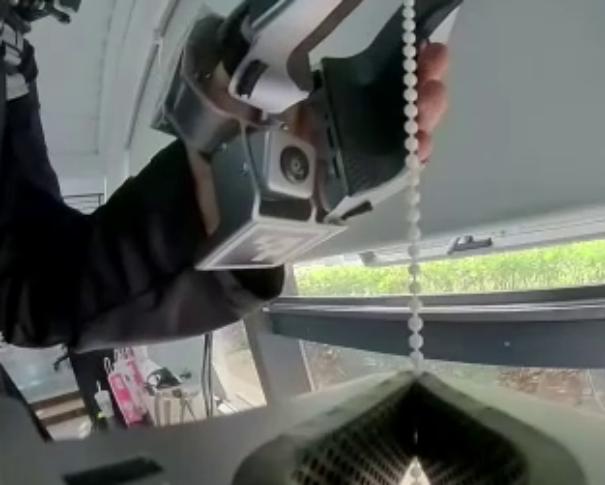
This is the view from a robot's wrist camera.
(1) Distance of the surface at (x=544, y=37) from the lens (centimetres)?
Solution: 19.7 centimetres.
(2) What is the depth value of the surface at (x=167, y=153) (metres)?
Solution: 0.190 metres.
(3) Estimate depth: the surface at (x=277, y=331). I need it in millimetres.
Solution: 810 millimetres.
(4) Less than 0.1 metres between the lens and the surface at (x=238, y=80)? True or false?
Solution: False.
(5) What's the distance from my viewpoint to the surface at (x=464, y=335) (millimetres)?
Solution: 342 millimetres.
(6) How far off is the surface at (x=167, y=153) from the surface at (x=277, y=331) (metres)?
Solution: 0.686 metres.
